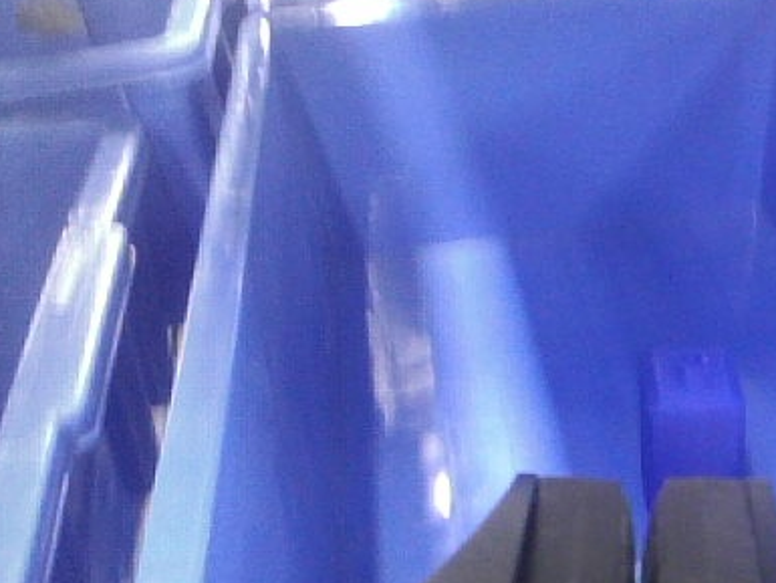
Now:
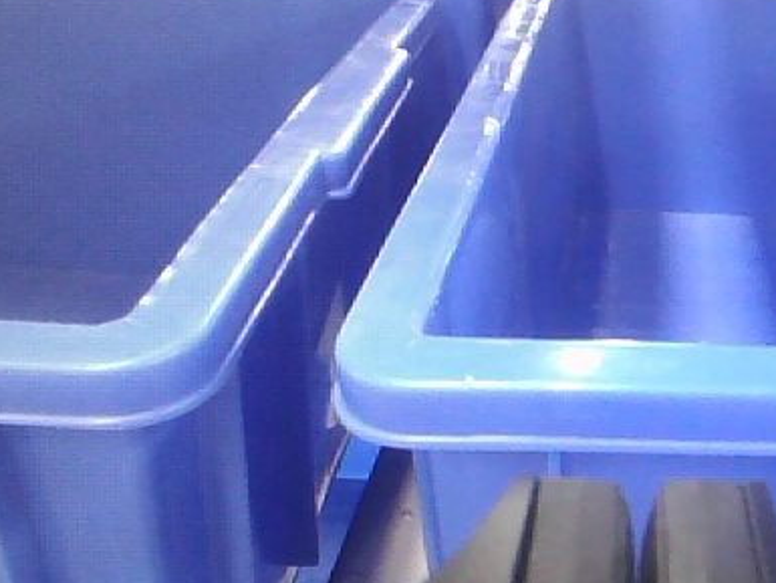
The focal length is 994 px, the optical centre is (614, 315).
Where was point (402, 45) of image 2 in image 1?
[116, 217]
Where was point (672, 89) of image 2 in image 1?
[404, 137]
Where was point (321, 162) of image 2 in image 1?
[62, 424]
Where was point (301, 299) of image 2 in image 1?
[70, 537]
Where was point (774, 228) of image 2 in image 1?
[527, 249]
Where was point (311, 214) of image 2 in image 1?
[63, 483]
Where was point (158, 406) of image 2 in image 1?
out of view
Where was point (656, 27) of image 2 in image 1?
[376, 82]
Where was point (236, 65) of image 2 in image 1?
out of view
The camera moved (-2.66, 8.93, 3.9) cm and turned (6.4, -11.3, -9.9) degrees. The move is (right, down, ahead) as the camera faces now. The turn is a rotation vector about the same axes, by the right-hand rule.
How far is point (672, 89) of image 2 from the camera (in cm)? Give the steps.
Same point in image 1: (404, 137)
Lens distortion: small
Corrected for the turn = (404, 137) rotated by (-6.4, 11.3, 9.9) degrees = (627, 236)
Shift in y = 236 − 89 = 147 px
Pixels from centre = 236 − 315 = -79 px
Depth = (focal length × move down − pixels from centre × move ahead) ÷ shift = (994 × 8.93 − (-79) × 3.9) ÷ 147 = (8876.42 − (-308.1)) ÷ 147 = 9184.52 ÷ 147 = 62.5 cm
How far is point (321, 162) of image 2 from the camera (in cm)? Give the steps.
Same point in image 1: (62, 424)
Lens distortion: small
Corrected for the turn = (62, 424) rotated by (-6.4, 11.3, 9.9) degrees = (272, 450)
Shift in y = 450 − 162 = 288 px
Pixels from centre = 450 − 315 = 135 px
Depth = (focal length × move down − pixels from centre × move ahead) ÷ shift = (994 × 8.93 − 135 × 3.9) ÷ 288 = (8876.42 − 526.5) ÷ 288 = 8349.92 ÷ 288 = 29.0 cm
